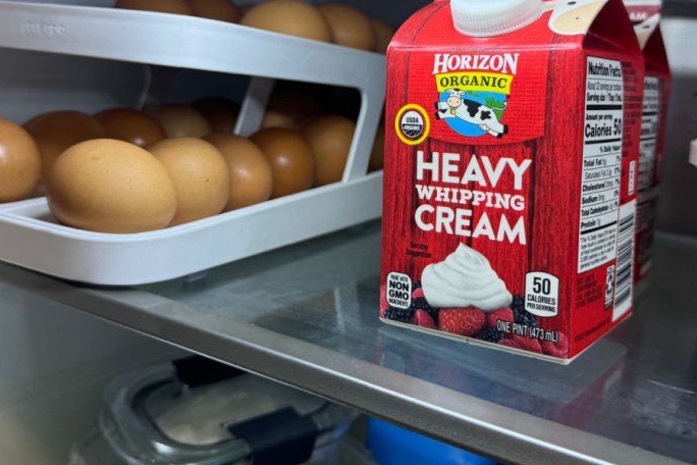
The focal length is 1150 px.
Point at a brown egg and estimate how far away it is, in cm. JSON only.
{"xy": [110, 189], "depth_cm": 46.7}
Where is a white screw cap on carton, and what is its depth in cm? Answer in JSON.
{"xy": [495, 5], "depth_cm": 42.6}
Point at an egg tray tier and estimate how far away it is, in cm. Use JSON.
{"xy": [128, 253], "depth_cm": 46.1}
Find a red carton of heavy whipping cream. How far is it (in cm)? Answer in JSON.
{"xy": [515, 152], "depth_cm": 42.3}
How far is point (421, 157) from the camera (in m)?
0.44
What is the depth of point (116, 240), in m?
0.46
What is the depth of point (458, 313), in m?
0.44
